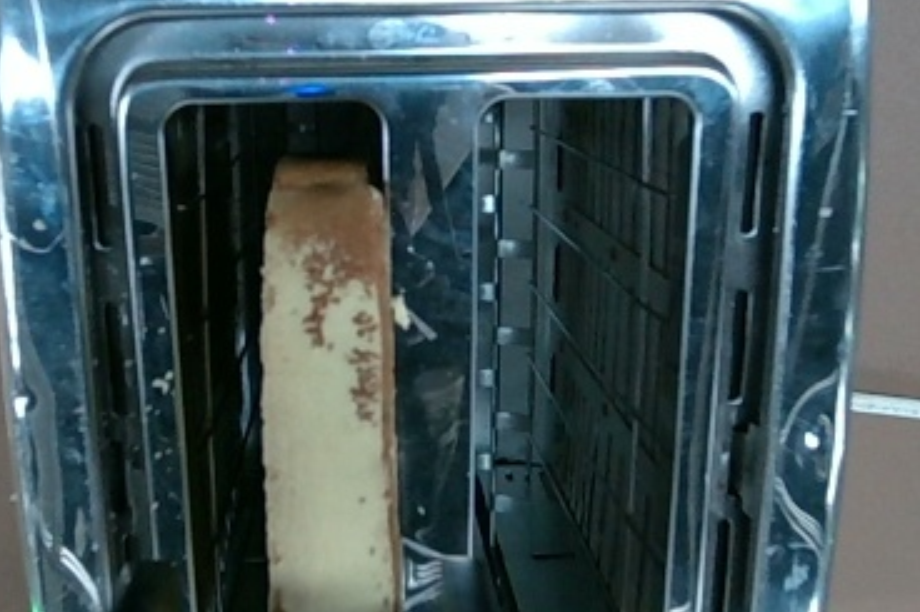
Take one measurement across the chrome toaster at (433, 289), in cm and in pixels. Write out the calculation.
Real span: about 14.9 cm
Opposite edges: (1, 289), (856, 289)
Span in pixels = 856 - 1 = 855 px
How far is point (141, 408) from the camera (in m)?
0.17
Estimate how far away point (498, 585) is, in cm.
26.0
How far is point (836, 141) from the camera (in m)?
0.16
